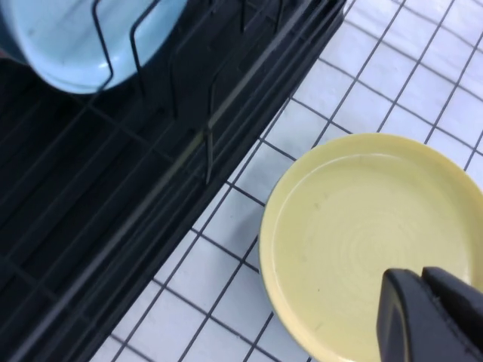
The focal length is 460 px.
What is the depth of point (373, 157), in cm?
35.9
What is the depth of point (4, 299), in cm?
31.9
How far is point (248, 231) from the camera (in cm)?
35.4
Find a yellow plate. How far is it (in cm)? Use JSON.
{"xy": [370, 204], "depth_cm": 36.0}
